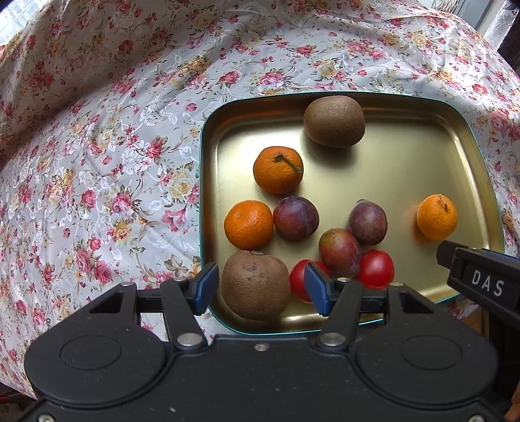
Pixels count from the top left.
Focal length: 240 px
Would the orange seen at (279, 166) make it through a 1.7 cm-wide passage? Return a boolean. false
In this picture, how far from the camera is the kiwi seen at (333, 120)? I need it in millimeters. 195 mm
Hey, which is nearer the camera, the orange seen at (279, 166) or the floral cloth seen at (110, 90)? the orange
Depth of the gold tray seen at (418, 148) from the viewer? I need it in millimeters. 224 mm
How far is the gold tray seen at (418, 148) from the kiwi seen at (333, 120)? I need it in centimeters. 11.6 cm
